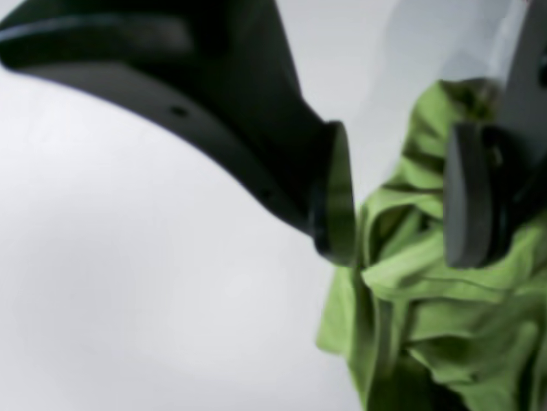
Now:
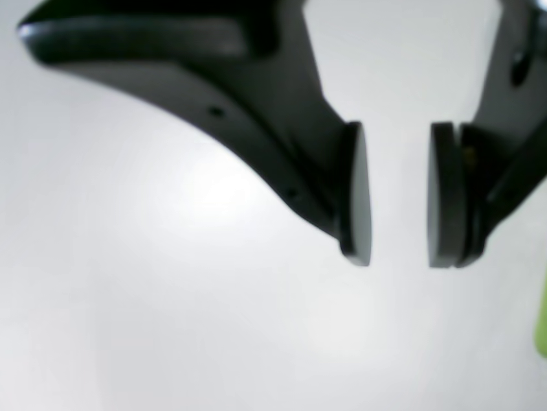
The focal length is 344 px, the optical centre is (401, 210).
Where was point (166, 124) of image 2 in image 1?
out of view
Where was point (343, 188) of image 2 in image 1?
on the gripper
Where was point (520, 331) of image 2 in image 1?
[320, 322]
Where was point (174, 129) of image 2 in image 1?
out of view
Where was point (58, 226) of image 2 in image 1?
out of view
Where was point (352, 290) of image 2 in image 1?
[131, 269]
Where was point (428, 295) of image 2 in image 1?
[226, 281]
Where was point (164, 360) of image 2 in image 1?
out of view
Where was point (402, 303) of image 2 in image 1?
[194, 287]
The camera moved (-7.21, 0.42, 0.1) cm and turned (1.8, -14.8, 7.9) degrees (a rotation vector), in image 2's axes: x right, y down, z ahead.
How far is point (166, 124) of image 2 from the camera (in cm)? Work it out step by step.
In image 1: out of view, so can't triangulate
Estimated depth: about 26.8 cm
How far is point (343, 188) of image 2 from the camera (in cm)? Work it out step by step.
In image 1: it moves with the camera, so can't triangulate
Estimated depth: about 8.7 cm
